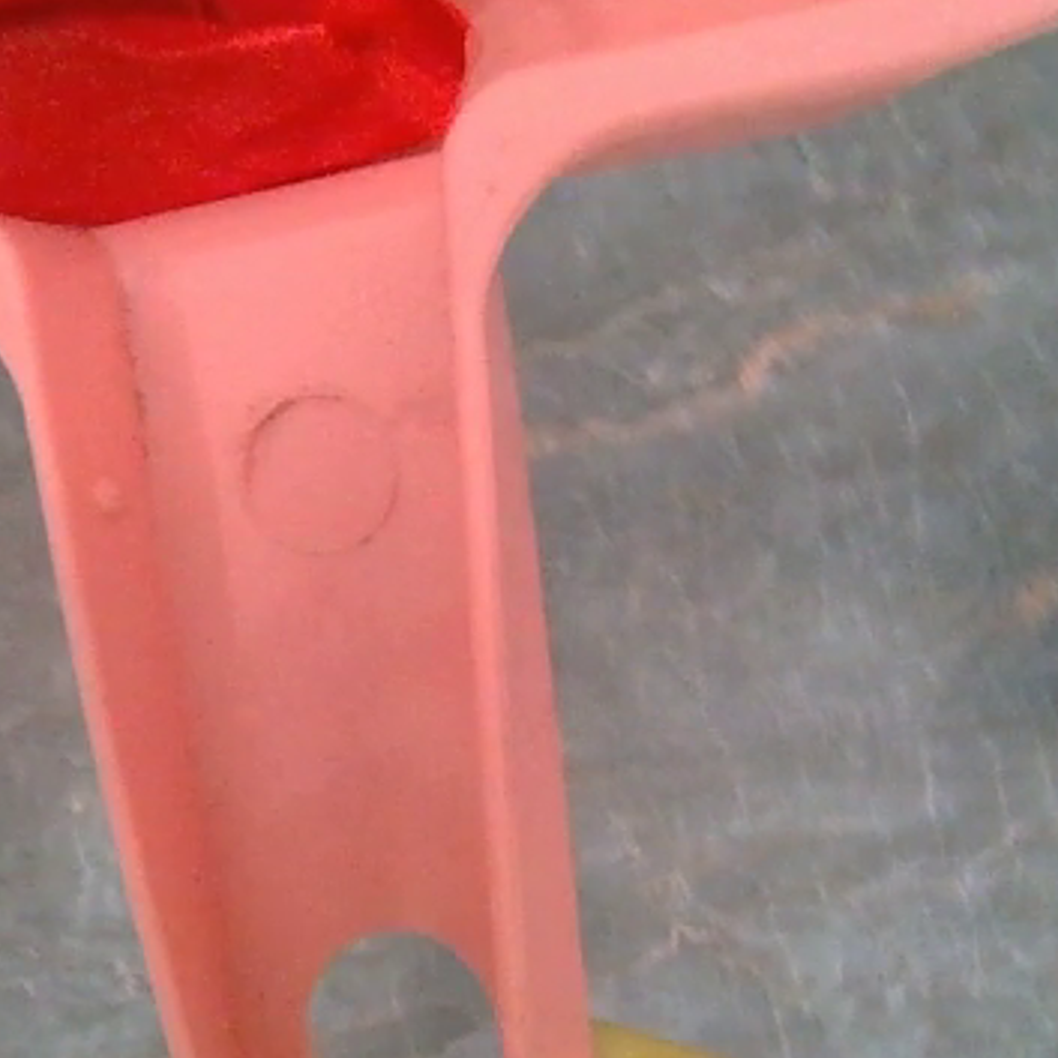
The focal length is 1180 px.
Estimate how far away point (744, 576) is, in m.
0.373
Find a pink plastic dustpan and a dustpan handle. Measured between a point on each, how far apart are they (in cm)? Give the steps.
Pink plastic dustpan: at (265, 385), depth: about 6.9 cm
Dustpan handle: at (292, 523), depth: about 7.0 cm
Difference in the image plane: about 0.8 cm
Depth difference = 7.0 - 6.9 = 0.1 cm
Straight-line distance = sqrt(difference in the image plane^2 + depth difference^2) = sqrt(0.8^2 + 0.1^2) = 0.8 cm
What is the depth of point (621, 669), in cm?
37.2
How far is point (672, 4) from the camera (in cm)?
8.4
